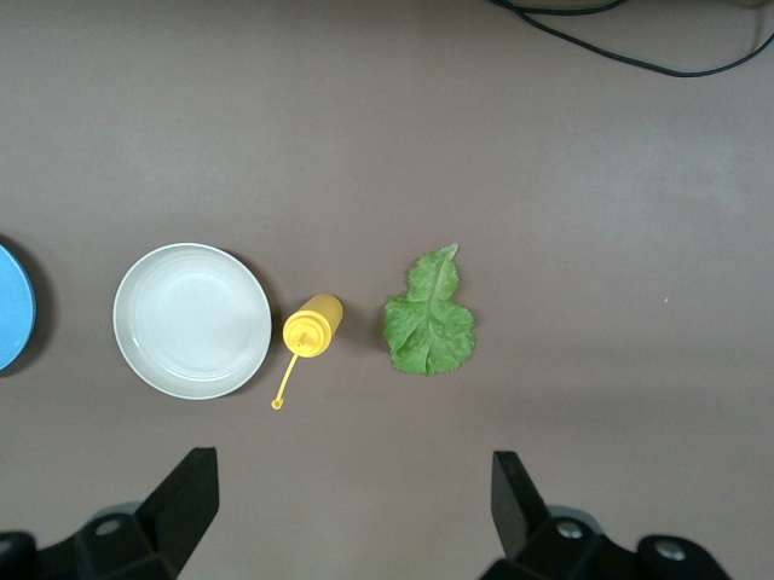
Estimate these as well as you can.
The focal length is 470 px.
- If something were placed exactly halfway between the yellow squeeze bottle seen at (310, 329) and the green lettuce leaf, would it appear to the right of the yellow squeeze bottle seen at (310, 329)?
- yes
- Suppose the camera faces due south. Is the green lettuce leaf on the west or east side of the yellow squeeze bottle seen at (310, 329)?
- west
